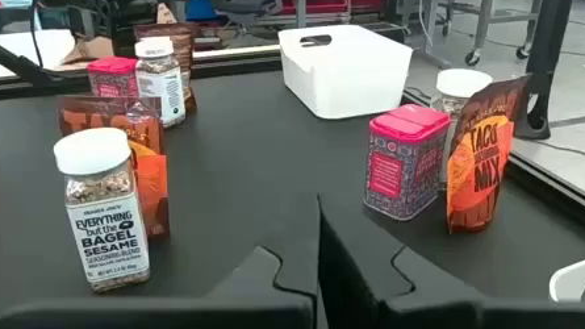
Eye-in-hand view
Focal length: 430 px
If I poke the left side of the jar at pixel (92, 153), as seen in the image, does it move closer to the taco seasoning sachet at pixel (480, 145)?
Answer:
yes
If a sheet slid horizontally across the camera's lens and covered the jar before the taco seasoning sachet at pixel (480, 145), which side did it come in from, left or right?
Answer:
left
